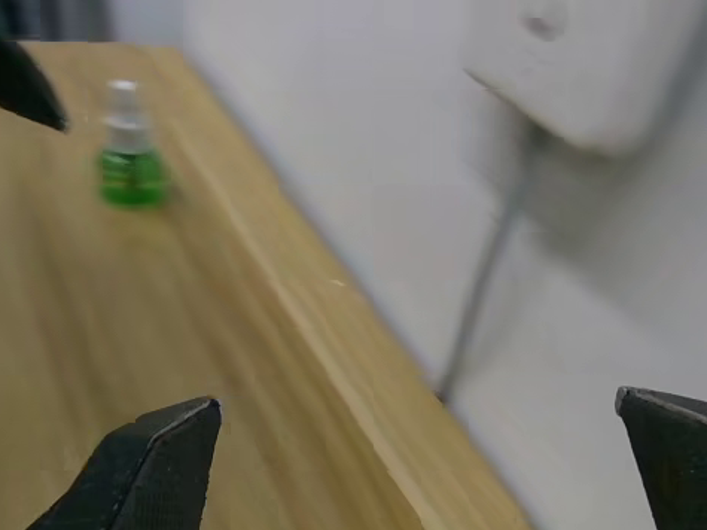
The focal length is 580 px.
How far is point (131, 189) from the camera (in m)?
0.390
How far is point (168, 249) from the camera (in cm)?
38.8
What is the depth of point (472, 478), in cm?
31.7
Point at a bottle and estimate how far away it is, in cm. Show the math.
Pixel: (130, 164)
Edge pixels: (124, 81), (135, 206)
Span in the image = sqrt((135 - 124)**2 + (206 - 81)**2) = 125 px
Physical span ~ 7.9 cm
Depth = focal length * physical span / span in the image = 580 * 7.9 / 125 = 36.7 cm
